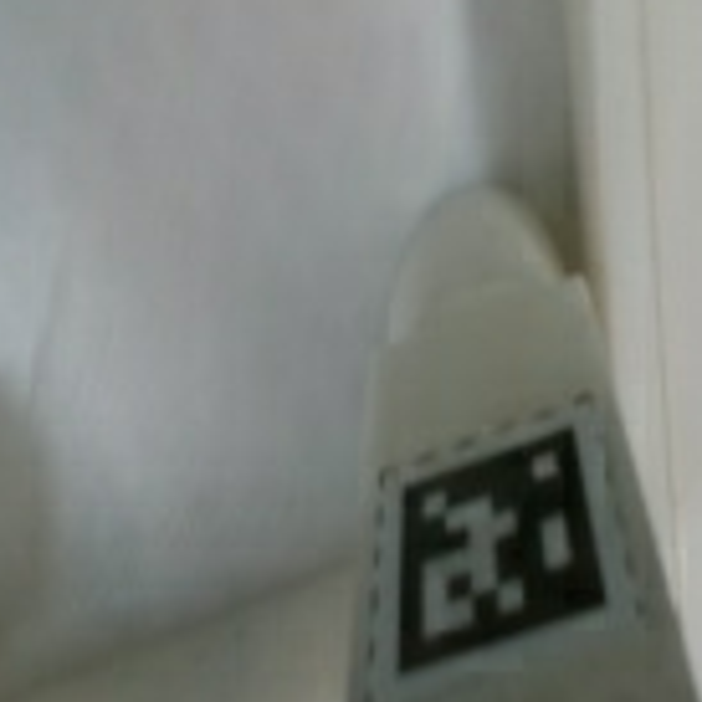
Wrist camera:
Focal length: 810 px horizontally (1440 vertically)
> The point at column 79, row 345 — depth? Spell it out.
Fifteen centimetres.
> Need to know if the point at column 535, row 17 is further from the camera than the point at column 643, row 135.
Yes.
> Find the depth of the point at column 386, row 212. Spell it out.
Fourteen centimetres.
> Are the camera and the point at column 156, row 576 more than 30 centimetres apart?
No.
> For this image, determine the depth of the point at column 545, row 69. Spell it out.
Thirteen centimetres.
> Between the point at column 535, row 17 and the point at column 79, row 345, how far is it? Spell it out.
Nine centimetres.
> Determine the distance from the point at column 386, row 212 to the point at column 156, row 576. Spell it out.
Six centimetres.
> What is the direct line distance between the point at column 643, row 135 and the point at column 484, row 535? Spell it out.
Four centimetres.
